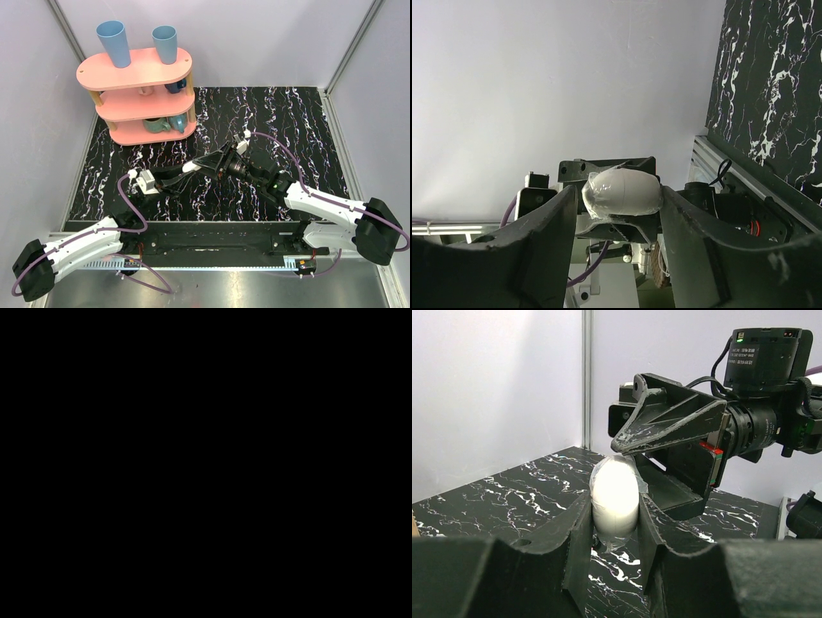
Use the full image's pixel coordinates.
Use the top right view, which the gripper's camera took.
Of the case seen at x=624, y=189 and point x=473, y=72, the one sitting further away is point x=473, y=72.
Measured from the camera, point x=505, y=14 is 57.7cm away.
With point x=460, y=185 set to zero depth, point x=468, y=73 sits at -12.1cm.
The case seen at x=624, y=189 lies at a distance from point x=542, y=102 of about 59.8cm.
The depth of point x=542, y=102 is 66.5cm.
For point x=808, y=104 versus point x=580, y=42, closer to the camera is point x=808, y=104.
